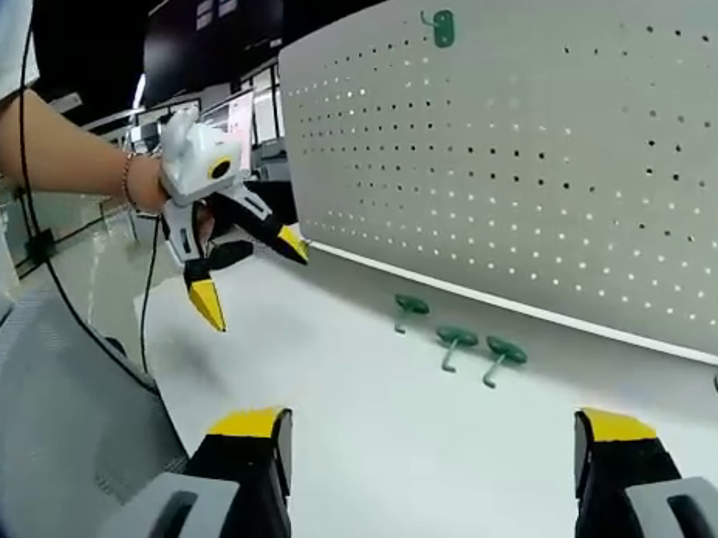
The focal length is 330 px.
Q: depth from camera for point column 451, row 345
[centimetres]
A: 30.3 cm
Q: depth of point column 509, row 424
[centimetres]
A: 21.5 cm
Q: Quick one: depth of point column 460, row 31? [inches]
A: 10.1 in
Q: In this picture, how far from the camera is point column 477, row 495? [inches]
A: 6.7 in
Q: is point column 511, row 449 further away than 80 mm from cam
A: Yes
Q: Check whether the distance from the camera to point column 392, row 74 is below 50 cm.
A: Yes
